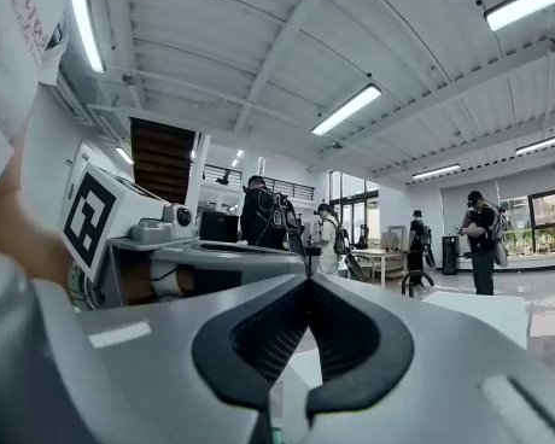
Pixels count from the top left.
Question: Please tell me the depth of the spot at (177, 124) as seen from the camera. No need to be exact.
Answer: 275 centimeters.

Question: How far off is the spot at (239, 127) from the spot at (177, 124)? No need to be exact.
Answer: 110 centimeters.

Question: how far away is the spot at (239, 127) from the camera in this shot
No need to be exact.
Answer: 278 centimeters.

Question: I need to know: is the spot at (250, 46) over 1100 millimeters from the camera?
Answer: Yep.

